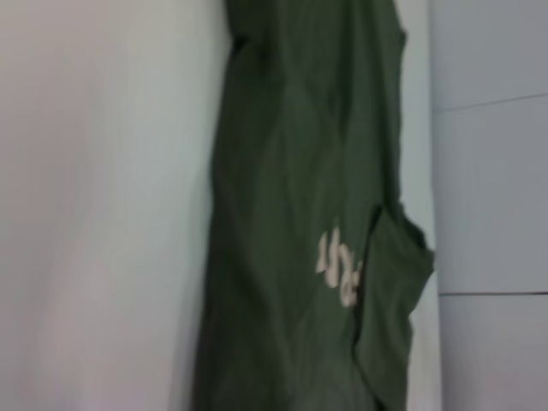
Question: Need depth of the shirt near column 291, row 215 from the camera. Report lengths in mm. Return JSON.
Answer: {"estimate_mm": 305}

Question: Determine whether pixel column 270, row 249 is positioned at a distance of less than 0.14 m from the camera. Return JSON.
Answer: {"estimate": false}

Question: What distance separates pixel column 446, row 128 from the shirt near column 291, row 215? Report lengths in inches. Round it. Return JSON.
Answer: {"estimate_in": 33}

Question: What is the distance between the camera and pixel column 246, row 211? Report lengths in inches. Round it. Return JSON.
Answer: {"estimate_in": 10}

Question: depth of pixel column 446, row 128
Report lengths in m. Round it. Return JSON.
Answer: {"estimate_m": 1.06}

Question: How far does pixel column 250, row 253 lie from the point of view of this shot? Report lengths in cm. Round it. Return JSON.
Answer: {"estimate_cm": 24}

